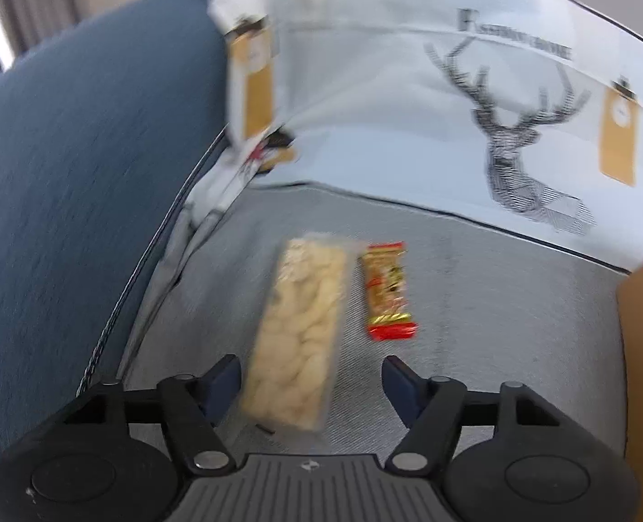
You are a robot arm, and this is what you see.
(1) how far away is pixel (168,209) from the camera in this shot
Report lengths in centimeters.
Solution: 21.2 cm
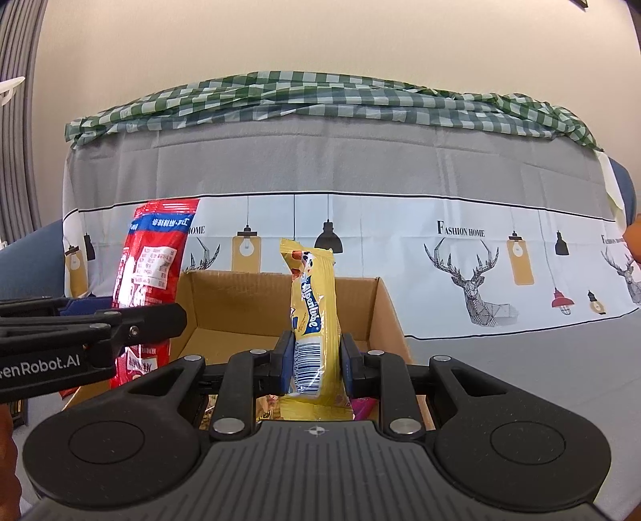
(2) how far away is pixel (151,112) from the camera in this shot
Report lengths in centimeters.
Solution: 53.1 cm
